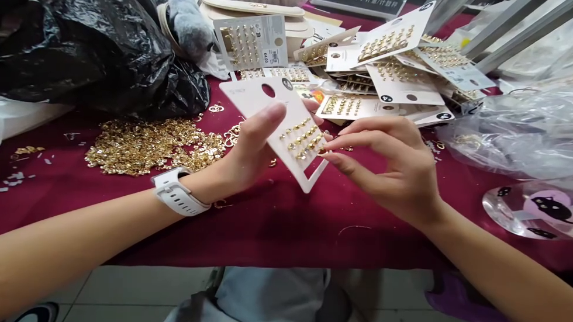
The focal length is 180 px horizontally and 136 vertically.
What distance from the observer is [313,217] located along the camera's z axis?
20.1 cm

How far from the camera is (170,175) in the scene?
0.139m

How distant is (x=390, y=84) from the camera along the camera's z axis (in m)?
0.244

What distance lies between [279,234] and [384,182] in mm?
120

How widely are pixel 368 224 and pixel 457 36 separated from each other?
1.867 feet

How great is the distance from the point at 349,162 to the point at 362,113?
16.2 cm

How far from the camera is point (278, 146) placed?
4.75 inches

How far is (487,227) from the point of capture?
24.1 centimetres

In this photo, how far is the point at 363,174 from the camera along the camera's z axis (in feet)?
0.472

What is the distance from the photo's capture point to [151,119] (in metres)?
0.221

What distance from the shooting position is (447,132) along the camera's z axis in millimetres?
303

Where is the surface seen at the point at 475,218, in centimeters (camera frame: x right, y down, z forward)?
(23.7, 9.6, 24.4)

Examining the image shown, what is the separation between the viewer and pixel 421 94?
0.242 metres

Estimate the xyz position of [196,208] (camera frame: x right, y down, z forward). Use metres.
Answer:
(-0.071, 0.050, 0.142)

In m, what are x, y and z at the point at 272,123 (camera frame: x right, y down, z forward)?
(-0.008, -0.027, 0.099)
